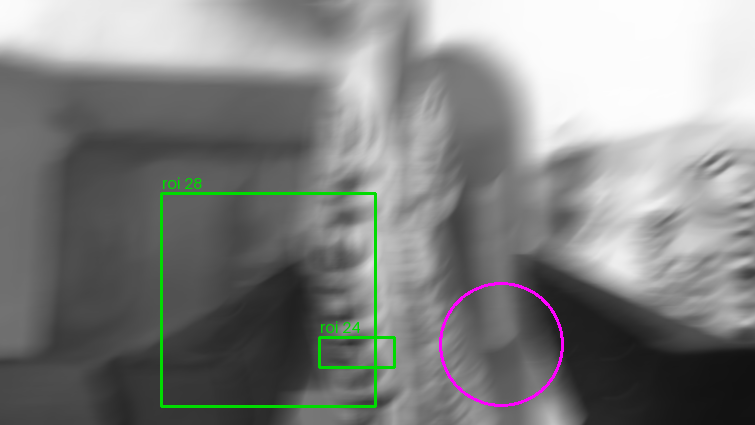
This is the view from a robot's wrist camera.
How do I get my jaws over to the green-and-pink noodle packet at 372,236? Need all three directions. left: 1.2 centimetres; up: 2.1 centimetres; back: 1.7 centimetres
